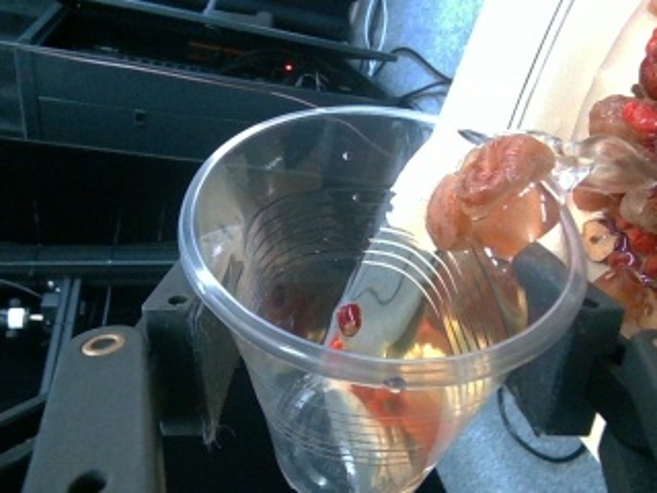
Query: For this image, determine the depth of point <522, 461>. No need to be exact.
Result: Somewhere near 1.10 meters.
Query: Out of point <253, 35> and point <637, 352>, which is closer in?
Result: Point <637, 352>, by the look of it.
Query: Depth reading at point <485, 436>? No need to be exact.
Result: I'd estimate 1.20 meters.
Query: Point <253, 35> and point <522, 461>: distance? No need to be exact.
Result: That's roughly 1.36 meters.
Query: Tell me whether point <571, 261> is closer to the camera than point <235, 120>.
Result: Yep
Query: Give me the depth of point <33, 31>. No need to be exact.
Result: I'd say 1.13 meters.
